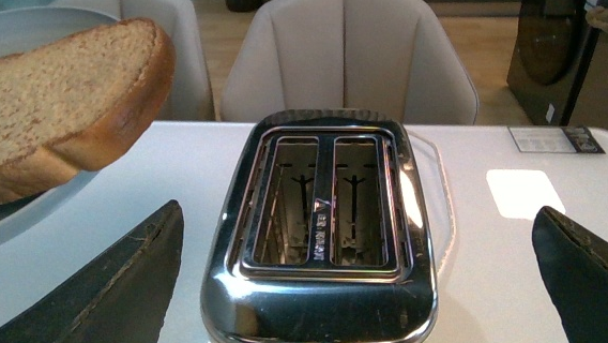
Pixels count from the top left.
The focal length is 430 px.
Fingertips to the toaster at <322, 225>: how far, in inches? 8.4 in
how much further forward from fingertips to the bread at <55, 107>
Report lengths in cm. 9.7 cm
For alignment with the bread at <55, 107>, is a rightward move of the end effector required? no
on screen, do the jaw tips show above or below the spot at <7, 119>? below
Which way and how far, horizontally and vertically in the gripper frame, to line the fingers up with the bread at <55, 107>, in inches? left 5.2 in; down 0.9 in
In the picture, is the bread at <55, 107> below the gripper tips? no
